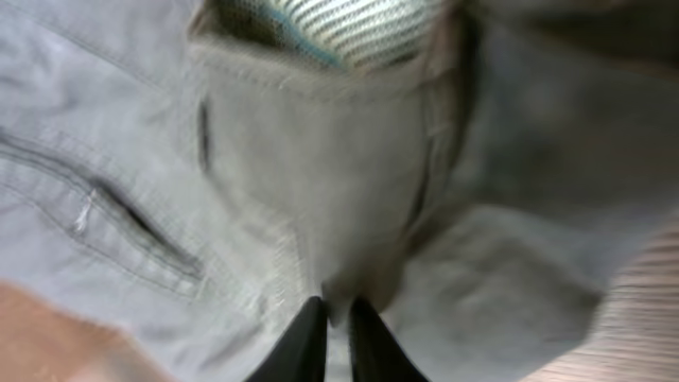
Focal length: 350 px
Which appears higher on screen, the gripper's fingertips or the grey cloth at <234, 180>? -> The grey cloth at <234, 180>.
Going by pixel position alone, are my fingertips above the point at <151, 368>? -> Yes.
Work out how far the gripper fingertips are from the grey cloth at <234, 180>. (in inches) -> About 2.8 in.
